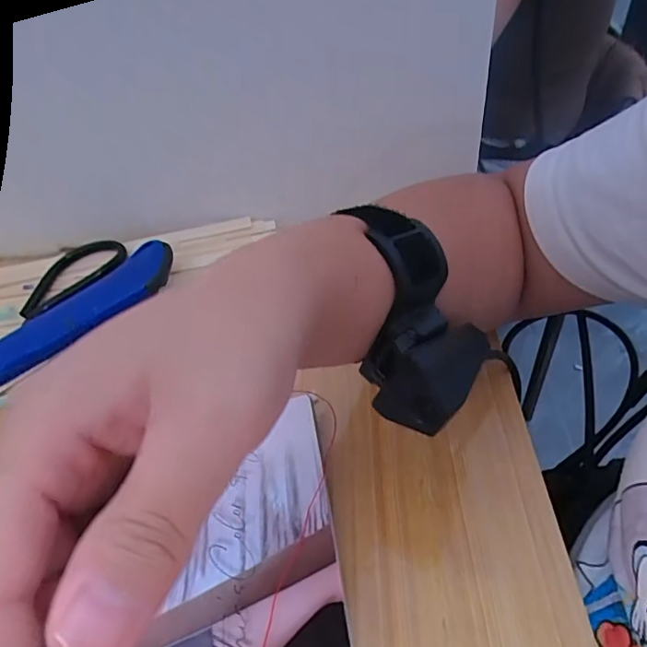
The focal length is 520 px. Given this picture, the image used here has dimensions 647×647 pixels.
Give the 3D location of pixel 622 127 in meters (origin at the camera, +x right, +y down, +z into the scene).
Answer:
(0.145, -0.095, 0.252)

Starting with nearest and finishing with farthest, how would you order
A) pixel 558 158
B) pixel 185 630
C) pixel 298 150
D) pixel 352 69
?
1. pixel 185 630
2. pixel 558 158
3. pixel 352 69
4. pixel 298 150

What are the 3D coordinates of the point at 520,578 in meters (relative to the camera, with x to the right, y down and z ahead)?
(0.090, 0.117, 0.237)

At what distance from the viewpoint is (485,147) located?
697mm

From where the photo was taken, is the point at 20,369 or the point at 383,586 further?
the point at 20,369

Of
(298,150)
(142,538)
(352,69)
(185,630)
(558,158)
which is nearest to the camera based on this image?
(142,538)

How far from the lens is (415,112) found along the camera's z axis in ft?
1.122

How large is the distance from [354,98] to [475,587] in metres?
0.299

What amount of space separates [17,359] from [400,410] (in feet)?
0.839

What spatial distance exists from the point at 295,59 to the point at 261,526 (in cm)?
28.9

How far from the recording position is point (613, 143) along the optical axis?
25.4cm

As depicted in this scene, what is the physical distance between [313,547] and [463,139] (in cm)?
29.6

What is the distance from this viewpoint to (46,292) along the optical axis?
39.6 cm

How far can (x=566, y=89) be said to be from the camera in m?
0.741

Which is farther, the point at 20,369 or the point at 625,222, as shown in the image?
the point at 20,369

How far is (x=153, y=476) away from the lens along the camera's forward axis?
0.116m

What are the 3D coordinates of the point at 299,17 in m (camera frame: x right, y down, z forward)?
(-0.014, -0.178, 0.302)

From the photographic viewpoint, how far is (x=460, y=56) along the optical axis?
26.0 cm

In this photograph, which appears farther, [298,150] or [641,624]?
[298,150]

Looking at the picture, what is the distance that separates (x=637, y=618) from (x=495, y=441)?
10.1 centimetres

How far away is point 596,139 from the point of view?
0.880 ft

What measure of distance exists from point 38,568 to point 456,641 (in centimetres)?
18.2

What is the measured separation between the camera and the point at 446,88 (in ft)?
0.998
